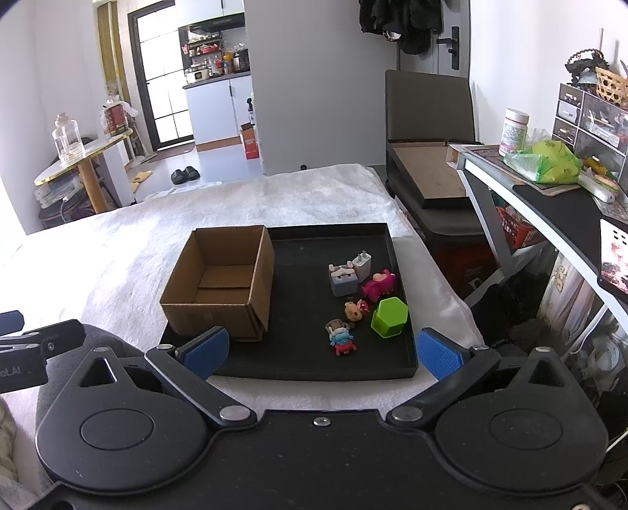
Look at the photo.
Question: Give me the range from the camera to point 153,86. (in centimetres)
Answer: Approximately 247.9 centimetres.

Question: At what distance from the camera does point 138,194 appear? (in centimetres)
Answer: It's 205.0 centimetres away.

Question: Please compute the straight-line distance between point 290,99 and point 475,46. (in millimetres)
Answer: ~1106 millimetres

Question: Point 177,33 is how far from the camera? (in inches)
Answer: Roughly 85.8 inches.

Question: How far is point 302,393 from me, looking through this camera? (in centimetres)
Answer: Close to 37.3 centimetres.

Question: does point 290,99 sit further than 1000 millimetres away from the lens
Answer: yes

